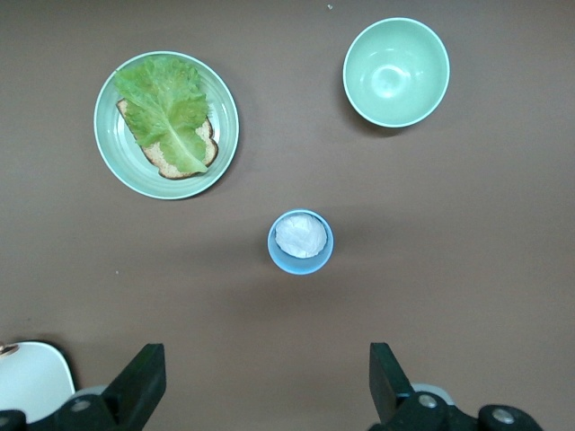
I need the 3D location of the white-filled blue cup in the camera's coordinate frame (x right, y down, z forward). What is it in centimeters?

0.5, 5.9, 44.9

